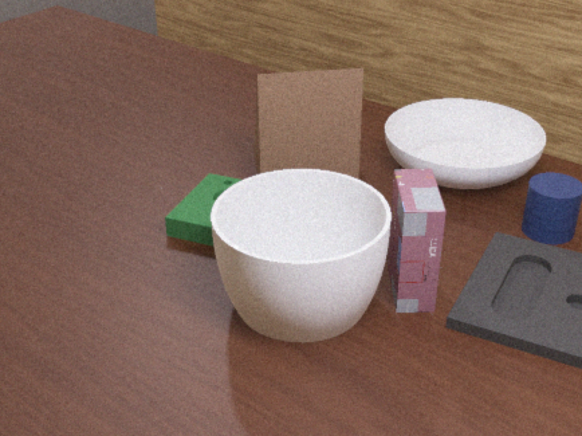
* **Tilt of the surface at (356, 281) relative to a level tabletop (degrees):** 86
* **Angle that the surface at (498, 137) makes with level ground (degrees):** 39
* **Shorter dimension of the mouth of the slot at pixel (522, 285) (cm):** 3.1
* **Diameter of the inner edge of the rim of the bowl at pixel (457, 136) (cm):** 15.0
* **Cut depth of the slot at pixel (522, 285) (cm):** 0.7
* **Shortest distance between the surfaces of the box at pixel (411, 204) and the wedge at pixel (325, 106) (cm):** 13.3
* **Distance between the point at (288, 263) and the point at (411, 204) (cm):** 10.4
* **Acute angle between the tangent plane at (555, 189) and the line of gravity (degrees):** 90
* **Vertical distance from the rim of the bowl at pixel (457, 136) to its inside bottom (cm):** 3.4
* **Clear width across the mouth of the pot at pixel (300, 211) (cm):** 12.4
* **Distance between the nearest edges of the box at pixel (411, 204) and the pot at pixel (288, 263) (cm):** 0.7
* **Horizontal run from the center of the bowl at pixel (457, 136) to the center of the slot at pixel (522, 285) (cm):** 21.2
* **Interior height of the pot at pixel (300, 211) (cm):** 7.7
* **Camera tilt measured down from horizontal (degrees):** 32
